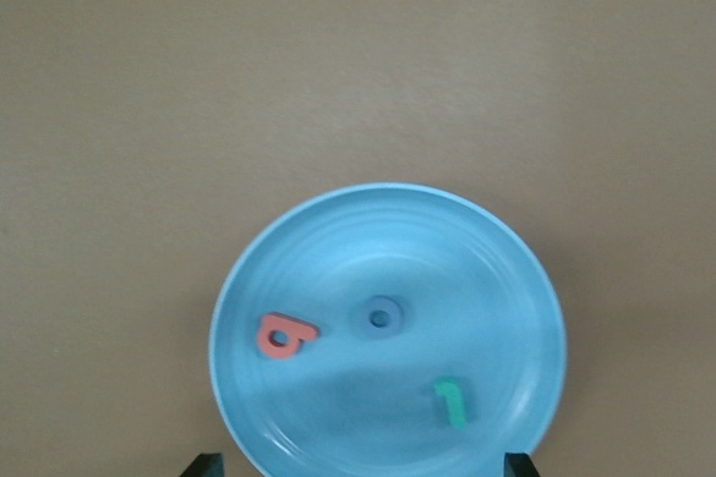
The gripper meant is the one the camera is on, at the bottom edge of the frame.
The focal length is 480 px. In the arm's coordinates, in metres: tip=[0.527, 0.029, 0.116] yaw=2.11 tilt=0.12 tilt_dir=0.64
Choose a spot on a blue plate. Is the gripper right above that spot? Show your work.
Blue plate: pixel (382, 416)
Going straight down, the gripper lands at: (375, 348)
Error right in the image ≈ 0.003 m
Error up in the image ≈ -0.043 m
Image right, in the arm's axes = (cos(yaw), sin(yaw)) = (cos(2.11), sin(2.11)) = (-0.513, 0.858)
Image up, in the arm's axes = (-sin(yaw), cos(yaw)) = (-0.858, -0.513)
Move = error right * image right + error up * image up = 0.003 * (-0.513, 0.858) + (-0.043) * (-0.858, -0.513) = (0.035, 0.025) m
Target = tip + move = (0.527, 0.029) + (0.035, 0.025) = (0.562, 0.054) m
Length of the move = sqrt(0.035^2 + 0.025^2) = 0.043 m
Lined up (within 0.02 m)? 0.043 >= 0.02, so no
